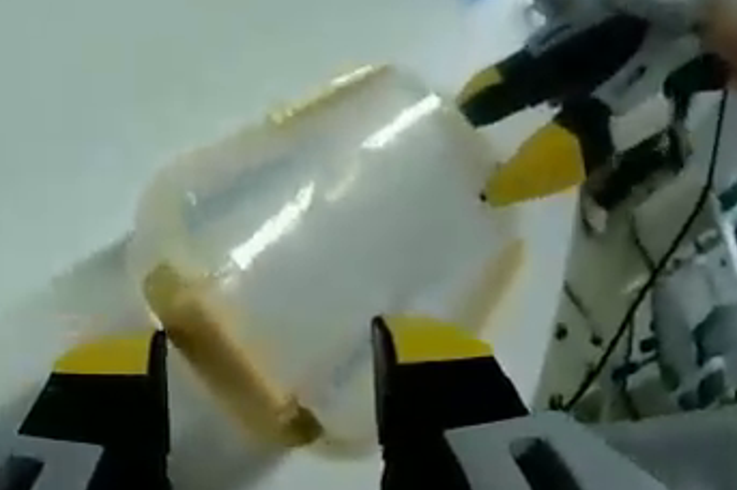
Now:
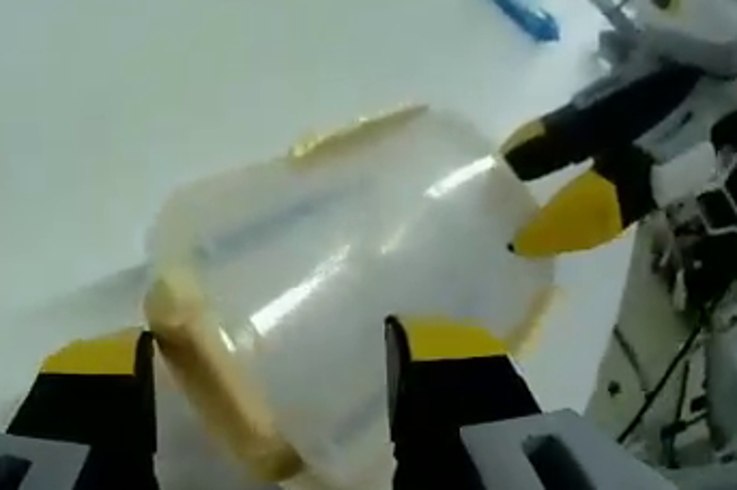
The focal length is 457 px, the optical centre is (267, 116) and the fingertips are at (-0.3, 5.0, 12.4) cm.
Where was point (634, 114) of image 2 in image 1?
[588, 67]
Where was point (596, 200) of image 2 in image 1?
[561, 153]
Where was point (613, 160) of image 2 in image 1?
[572, 112]
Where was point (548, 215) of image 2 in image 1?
[516, 167]
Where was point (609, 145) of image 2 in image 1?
[562, 97]
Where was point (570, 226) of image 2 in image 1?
[536, 177]
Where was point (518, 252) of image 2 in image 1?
[490, 201]
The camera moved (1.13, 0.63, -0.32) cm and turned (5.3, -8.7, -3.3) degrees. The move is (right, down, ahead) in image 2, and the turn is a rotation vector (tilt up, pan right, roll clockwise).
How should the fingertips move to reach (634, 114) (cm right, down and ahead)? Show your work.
In image 1: (588, 67)
Lens distortion: too large to triangulate
Depth ≈ 18.4 cm
Right of the camera ≈ 19.5 cm
Down from the camera ≈ -0.1 cm
From the fingertips = (right, down, depth) - fingertips = (19.5, -0.1, 18.4) - (-0.3, 5.0, 12.4) = (19.8, -5.1, 6.0) cm
Would closing now pinch that exact spot? no
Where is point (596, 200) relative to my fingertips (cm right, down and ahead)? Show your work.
In image 1: (561, 153)
Lens distortion: too large to triangulate
Depth ≈ 14.4 cm
Right of the camera ≈ 13.0 cm
Down from the camera ≈ 3.3 cm
From the fingertips = (right, down, depth) - fingertips = (13.0, 3.3, 14.4) - (-0.3, 5.0, 12.4) = (13.3, -1.7, 2.0) cm
Would closing now pinch that exact spot? no
